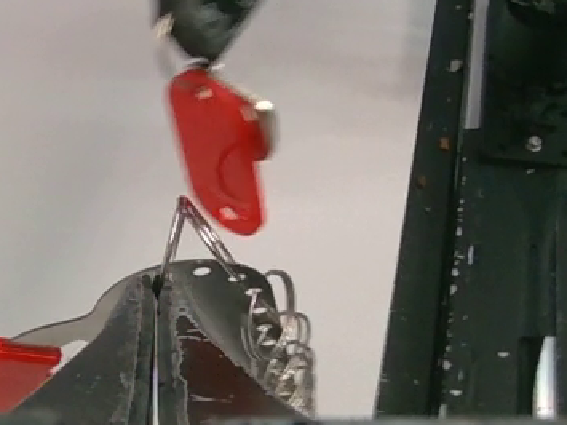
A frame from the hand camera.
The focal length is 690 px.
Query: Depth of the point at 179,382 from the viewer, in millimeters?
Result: ~88 mm.
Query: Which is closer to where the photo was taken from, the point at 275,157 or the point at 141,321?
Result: The point at 141,321.
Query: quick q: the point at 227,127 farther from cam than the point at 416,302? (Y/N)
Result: N.
